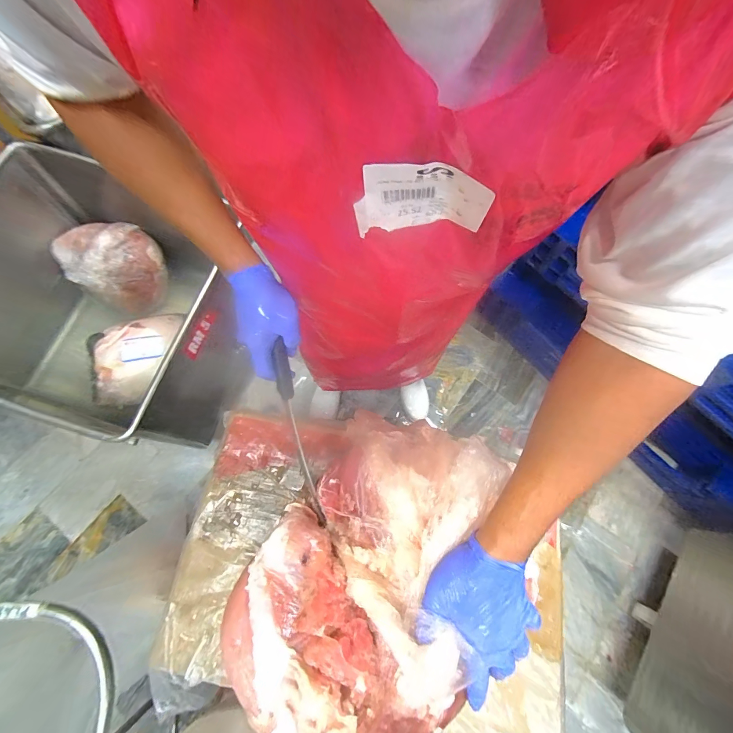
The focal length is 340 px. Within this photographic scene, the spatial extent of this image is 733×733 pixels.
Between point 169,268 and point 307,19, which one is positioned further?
point 169,268

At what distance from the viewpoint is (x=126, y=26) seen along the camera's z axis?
0.545 ft

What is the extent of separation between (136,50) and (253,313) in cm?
27.2

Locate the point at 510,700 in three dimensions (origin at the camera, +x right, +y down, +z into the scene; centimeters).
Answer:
(19.7, 45.8, 46.7)

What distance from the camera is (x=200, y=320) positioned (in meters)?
0.834

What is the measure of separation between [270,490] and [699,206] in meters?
0.590

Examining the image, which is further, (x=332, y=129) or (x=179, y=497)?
(x=179, y=497)

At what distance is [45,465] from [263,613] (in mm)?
1371

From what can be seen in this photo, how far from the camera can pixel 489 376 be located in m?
1.424

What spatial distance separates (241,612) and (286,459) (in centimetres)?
23.8

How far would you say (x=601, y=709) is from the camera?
1.021 meters

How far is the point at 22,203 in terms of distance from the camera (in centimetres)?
92.5

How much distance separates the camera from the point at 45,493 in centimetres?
120.6

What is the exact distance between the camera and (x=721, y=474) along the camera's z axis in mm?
1137

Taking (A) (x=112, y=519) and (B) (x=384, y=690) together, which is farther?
(A) (x=112, y=519)

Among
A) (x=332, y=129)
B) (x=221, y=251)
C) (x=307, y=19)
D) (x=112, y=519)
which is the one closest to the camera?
(x=307, y=19)

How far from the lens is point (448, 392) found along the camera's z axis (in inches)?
55.28

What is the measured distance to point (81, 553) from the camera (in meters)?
1.137

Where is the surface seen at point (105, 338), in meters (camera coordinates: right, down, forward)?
(-0.795, -0.085, 1.037)

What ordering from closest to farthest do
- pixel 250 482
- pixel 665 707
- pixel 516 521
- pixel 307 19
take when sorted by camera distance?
pixel 307 19, pixel 516 521, pixel 250 482, pixel 665 707

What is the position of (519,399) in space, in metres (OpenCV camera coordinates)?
(0.630, 0.136, 1.400)

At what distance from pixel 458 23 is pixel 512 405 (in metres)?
1.412

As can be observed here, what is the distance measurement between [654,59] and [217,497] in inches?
25.37
